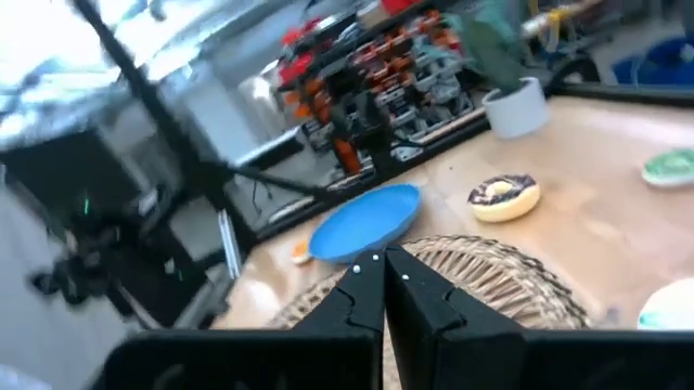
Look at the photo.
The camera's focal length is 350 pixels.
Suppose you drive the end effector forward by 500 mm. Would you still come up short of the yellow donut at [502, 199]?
no
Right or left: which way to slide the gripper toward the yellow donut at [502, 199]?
right
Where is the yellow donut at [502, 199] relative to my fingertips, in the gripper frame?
162 mm to the right, 85 mm down, 283 mm forward
